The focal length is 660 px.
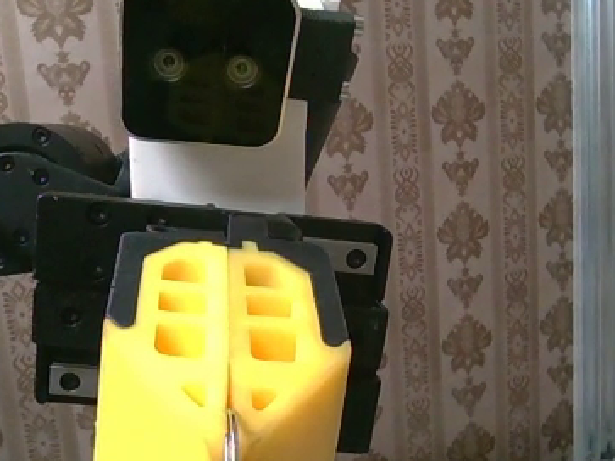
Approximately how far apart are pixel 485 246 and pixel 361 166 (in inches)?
7.49

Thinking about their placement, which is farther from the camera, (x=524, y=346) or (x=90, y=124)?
(x=524, y=346)

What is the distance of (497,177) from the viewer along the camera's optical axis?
2.637 ft

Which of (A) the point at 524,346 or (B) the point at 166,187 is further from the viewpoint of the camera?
(A) the point at 524,346

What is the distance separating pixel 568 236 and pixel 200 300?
79.3cm

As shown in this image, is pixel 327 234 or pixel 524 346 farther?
pixel 524 346

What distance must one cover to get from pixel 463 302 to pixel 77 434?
462mm

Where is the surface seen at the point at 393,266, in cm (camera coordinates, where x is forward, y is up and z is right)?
(76.3, -4.2, 9.6)

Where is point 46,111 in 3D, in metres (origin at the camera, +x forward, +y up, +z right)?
(0.593, 0.111, -0.242)

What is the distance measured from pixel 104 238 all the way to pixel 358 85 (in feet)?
1.896

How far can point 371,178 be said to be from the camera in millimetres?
739

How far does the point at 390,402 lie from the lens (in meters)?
0.782

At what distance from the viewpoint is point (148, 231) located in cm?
17.2

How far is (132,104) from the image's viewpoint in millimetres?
166

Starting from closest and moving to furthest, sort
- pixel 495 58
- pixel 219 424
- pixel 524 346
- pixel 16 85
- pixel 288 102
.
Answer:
pixel 219 424 < pixel 288 102 < pixel 16 85 < pixel 495 58 < pixel 524 346

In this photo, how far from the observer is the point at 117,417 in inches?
4.74

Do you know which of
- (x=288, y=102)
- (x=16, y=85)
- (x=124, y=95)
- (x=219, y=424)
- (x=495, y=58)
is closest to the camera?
(x=219, y=424)

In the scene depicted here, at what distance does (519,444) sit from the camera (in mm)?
866

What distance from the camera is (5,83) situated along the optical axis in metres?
0.577

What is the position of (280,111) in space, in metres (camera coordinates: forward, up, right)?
(0.171, 0.031, -0.007)

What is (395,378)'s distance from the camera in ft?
2.562

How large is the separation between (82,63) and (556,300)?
0.629 metres

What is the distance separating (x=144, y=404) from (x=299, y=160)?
0.318 ft
